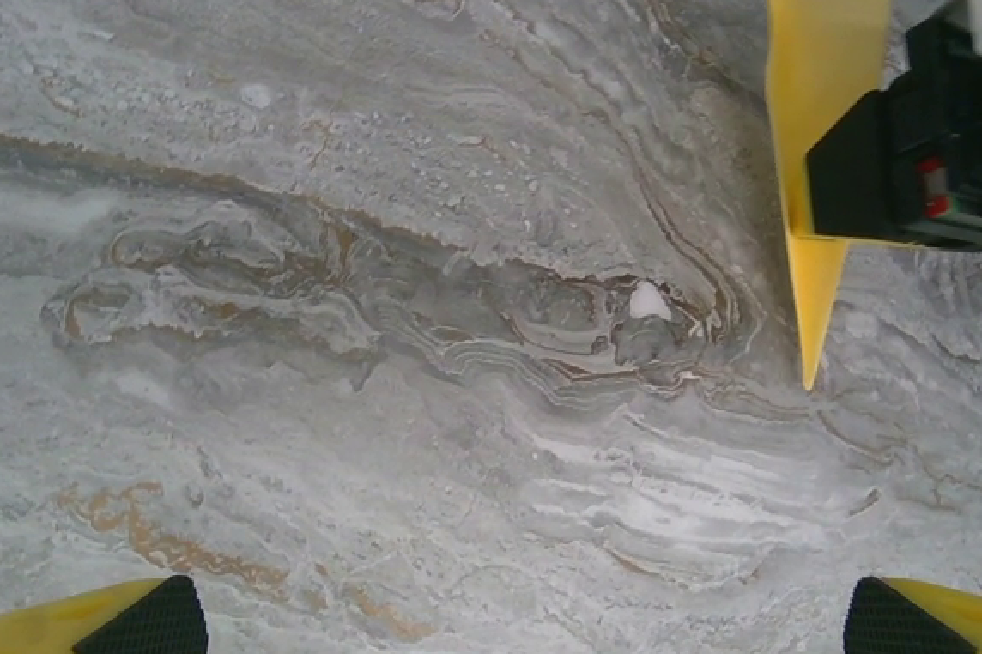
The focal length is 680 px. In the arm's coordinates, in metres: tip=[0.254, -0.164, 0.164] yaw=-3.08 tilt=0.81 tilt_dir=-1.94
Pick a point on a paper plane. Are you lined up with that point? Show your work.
Paper plane: at (799, 79)
Spot straight below the gripper: (344, 578)
Error right in the picture ≈ 0.174 m
Error up in the picture ≈ 0.209 m
Picture right, in the arm's axes = (cos(yaw), sin(yaw)) = (cos(-3.08), sin(-3.08)) = (-0.998, -0.062)
Picture up, in the arm's axes = (-sin(yaw), cos(yaw)) = (0.062, -0.998)
Move = error right * picture right + error up * picture up = 0.174 * (-0.998, -0.062) + 0.209 * (0.062, -0.998) = (-0.161, -0.219) m
New position = tip + move = (0.254, -0.164) + (-0.161, -0.219) = (0.093, -0.383) m
Distance to move = sqrt((-0.161)^2 + (-0.219)^2) = 0.272 m
Lined up (within 0.02 m)? 0.272 >= 0.02, so no
